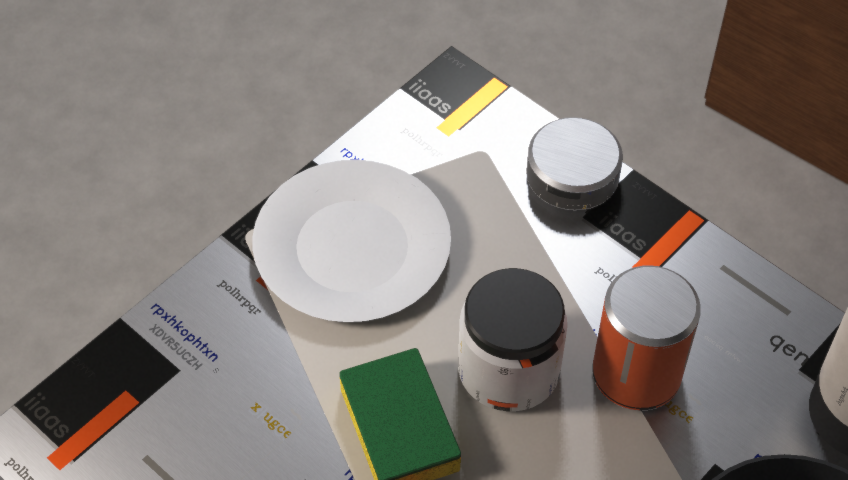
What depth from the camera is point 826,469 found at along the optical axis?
1.095 meters

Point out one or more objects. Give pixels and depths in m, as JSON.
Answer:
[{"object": "plate", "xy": [351, 240], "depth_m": 1.316}]

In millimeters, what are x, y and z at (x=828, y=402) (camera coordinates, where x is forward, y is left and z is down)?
(1177, -318, 128)

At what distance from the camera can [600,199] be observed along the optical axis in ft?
4.371

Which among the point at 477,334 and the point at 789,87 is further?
the point at 789,87

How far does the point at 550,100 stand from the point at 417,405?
145.8 cm

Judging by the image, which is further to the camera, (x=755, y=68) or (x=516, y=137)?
(x=755, y=68)

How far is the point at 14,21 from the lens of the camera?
268.9 centimetres

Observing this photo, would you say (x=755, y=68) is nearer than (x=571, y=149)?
No

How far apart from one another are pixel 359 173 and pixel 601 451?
0.337m

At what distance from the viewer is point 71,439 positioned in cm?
120.8

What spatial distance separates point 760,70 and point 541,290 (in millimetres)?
1368

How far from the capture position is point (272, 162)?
8.221 feet

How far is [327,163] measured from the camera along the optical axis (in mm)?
1350

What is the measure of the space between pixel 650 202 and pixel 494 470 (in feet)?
0.997

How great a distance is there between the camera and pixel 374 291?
4.208ft

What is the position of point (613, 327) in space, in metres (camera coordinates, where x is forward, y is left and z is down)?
(1.147, -0.145, 0.067)

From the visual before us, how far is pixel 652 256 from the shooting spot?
4.304 feet
